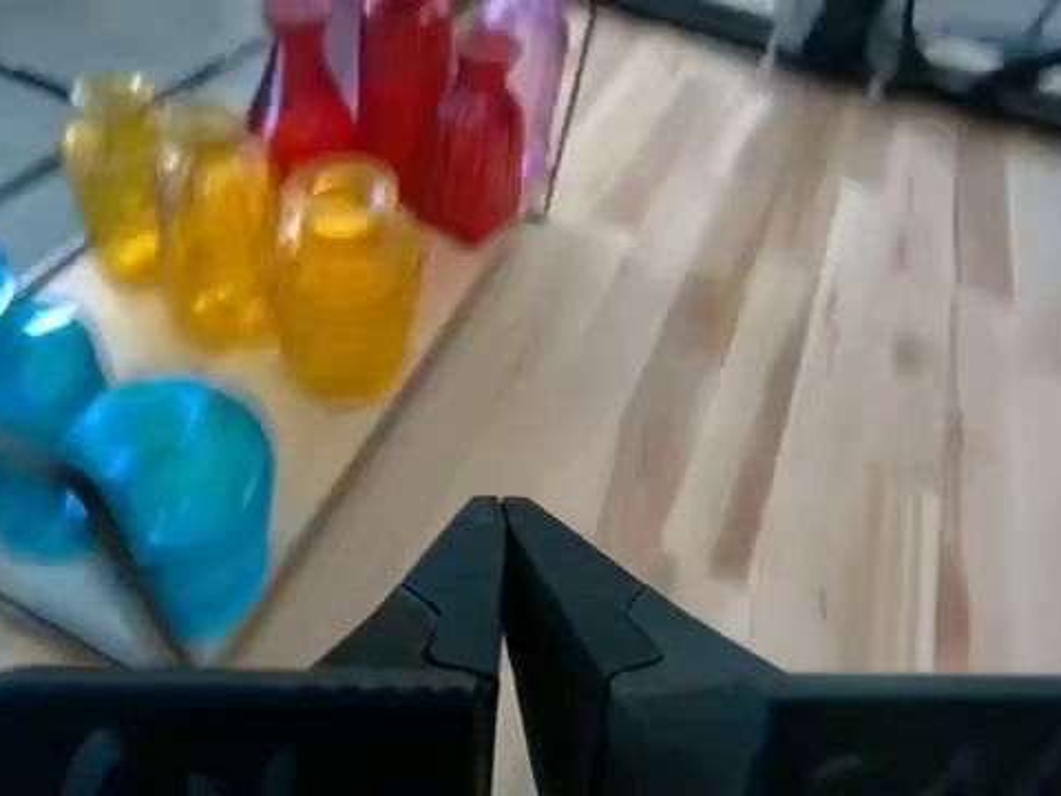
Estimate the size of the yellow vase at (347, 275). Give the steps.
Physical span ≈ 10.6 cm
Endpoints: (338, 398), (356, 158)
Span in pixels = √((356 - 338)² + (398 - 158)²) = 241 px
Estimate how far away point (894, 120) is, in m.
0.683
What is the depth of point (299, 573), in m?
0.333
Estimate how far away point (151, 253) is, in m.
0.364
